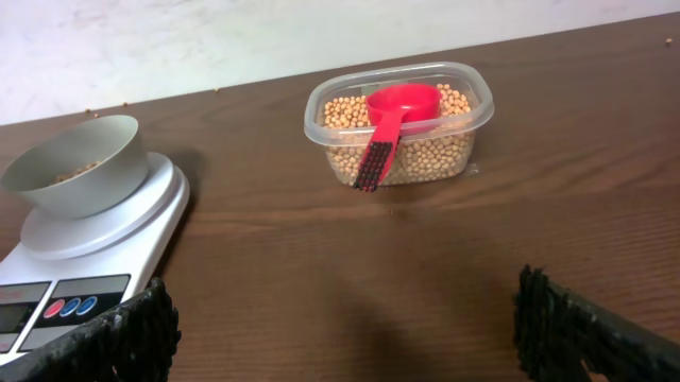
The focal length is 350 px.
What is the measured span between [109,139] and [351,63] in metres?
0.370

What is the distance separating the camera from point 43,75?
1.921 ft

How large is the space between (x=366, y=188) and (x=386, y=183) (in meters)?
0.111

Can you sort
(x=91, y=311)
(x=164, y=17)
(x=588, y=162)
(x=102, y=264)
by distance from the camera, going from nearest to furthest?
(x=91, y=311), (x=102, y=264), (x=588, y=162), (x=164, y=17)

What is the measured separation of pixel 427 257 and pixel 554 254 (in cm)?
8.7

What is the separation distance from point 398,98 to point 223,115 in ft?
0.976

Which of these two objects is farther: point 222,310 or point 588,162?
point 588,162

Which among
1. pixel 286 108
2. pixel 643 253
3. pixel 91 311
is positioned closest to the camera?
pixel 643 253

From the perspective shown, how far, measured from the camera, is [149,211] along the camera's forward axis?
0.307 m

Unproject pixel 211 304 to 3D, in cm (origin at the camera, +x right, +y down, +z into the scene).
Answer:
(-9.6, 8.8, 26.3)

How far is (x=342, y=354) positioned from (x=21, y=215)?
0.427 m

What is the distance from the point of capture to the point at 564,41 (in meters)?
0.499

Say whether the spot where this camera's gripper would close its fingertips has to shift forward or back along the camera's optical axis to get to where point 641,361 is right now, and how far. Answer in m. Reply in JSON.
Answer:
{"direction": "back", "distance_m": 0.038}

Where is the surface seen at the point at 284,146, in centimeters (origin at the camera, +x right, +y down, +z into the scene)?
(-6.3, -5.1, 41.5)

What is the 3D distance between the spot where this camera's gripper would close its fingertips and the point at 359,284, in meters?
0.163

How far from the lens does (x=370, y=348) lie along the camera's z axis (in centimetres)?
21.6

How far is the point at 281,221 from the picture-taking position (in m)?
0.317

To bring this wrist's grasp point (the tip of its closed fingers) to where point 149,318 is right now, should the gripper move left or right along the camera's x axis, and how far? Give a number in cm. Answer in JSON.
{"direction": "left", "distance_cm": 4.6}

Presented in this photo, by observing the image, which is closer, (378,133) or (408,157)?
(378,133)

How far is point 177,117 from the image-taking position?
0.534m

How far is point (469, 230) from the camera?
0.891ft

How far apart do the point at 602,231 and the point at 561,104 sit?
0.192m

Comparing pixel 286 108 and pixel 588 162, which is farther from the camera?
pixel 286 108

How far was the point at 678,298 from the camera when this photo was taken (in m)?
0.205

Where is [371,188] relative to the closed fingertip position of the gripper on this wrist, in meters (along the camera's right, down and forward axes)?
(0.022, -0.035, 0.120)

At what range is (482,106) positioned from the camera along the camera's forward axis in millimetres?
269

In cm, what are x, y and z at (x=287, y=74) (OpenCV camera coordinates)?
(-8.3, -19.4, 58.3)
